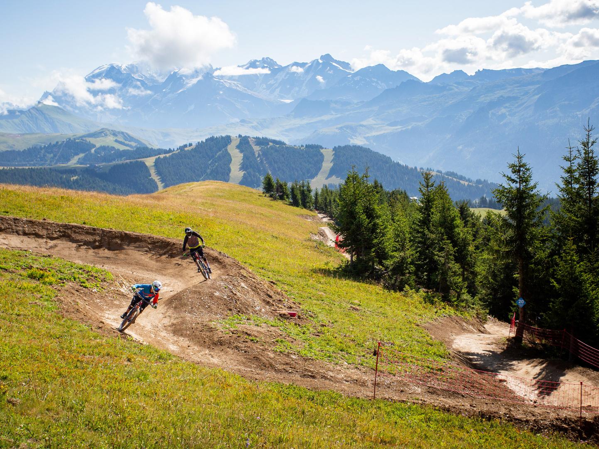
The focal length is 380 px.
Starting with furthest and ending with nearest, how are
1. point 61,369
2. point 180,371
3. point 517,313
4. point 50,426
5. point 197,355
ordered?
point 517,313 → point 197,355 → point 180,371 → point 61,369 → point 50,426

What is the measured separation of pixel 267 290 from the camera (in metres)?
23.7

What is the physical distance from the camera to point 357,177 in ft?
140

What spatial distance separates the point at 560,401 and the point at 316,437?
550 inches

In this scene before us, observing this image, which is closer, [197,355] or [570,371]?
[197,355]

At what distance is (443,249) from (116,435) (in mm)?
33418

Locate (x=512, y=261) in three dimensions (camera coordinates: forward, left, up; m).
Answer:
(26.38, -15.22, -2.67)

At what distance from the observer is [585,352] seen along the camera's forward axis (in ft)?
69.7

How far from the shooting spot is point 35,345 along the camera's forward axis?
11.9m

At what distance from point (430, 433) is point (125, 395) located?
945cm

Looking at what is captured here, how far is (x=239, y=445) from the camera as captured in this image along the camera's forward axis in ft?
30.8

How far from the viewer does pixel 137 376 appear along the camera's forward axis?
11.9 m

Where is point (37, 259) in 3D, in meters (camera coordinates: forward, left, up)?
(21.02, 13.89, -1.88)

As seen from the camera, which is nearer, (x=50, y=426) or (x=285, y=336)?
(x=50, y=426)

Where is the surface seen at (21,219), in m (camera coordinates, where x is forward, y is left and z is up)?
(27.37, 19.17, 0.32)

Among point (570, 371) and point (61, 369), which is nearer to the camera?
point (61, 369)

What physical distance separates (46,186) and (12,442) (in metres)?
41.8

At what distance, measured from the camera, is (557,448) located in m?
12.5

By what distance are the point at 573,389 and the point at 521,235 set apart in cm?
957

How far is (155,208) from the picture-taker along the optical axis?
144ft

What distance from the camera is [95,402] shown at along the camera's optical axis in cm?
974

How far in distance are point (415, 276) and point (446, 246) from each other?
4859 millimetres

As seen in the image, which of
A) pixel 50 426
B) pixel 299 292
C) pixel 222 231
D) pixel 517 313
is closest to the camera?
pixel 50 426
